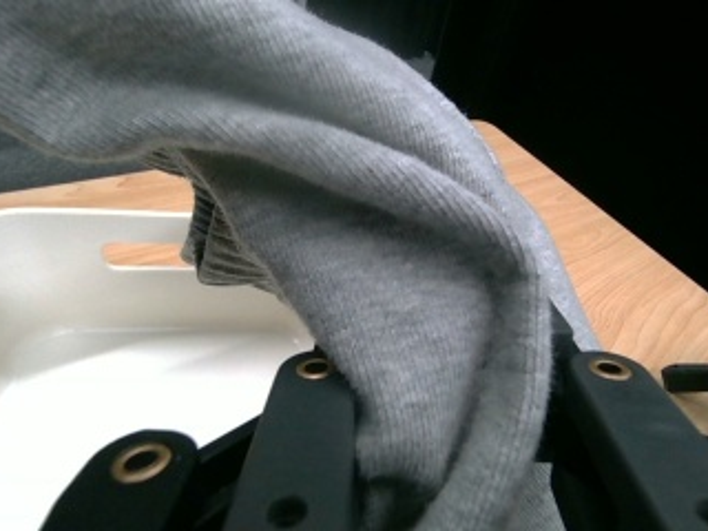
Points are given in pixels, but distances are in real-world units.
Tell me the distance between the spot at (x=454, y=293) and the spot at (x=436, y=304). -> 0.004 m
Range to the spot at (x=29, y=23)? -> 0.078 m
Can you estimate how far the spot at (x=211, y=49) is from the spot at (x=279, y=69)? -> 0.011 m
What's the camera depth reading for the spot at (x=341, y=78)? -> 0.078 m
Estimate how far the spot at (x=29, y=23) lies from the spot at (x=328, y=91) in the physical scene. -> 0.047 m
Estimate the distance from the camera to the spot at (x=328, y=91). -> 0.078 m
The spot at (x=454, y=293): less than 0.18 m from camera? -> yes
